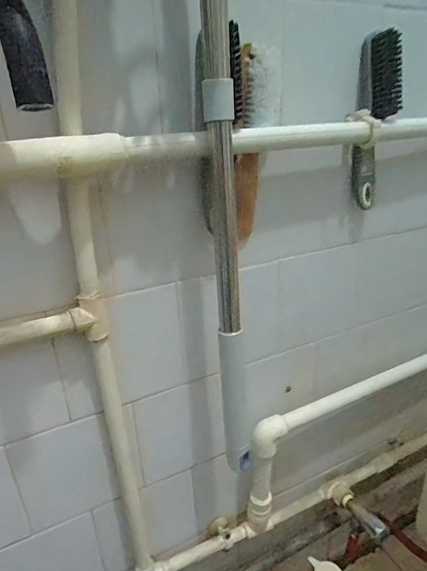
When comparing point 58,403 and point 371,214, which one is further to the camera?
point 371,214

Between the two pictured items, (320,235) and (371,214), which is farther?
(371,214)

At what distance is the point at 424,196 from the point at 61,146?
805 mm

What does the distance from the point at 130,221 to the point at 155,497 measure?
1.301 feet

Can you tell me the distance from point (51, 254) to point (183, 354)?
0.214 metres

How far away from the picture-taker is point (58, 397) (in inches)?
18.59

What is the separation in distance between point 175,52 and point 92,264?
23.0 centimetres

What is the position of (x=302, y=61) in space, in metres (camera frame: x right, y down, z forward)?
(0.114, -0.286, 0.513)

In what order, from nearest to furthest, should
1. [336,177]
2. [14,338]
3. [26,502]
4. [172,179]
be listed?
1. [14,338]
2. [172,179]
3. [26,502]
4. [336,177]

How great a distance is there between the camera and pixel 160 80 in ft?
1.334

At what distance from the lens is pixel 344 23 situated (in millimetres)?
490

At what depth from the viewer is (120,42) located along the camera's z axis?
14.91 inches

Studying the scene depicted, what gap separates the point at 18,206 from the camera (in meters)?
0.388

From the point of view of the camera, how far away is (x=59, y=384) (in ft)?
1.531

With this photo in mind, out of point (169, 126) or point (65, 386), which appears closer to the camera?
point (169, 126)

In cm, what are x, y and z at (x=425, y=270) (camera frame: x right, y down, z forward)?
(54.7, -3.9, 103.7)

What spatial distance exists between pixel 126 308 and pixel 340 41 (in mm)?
418

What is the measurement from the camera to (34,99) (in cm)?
25.3

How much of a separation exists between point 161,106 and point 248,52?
0.109 m

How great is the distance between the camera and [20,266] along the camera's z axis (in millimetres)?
405

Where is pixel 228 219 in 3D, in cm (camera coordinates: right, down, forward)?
(1.5, -6.8, 41.5)

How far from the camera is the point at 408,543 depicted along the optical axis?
0.664 metres

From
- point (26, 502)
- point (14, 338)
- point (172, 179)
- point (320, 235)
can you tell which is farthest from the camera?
point (320, 235)
